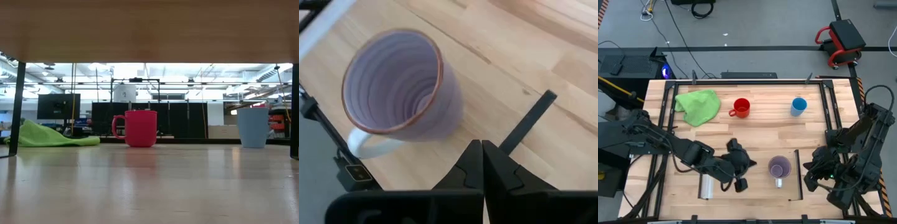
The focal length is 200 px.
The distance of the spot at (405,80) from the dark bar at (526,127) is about 12cm.
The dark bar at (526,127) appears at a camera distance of 18cm.
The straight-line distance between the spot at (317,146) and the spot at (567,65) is 170cm.
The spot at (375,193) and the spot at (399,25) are 32cm apart.
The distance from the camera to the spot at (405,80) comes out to 21cm.
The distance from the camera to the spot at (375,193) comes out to 4cm.
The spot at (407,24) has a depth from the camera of 31cm.
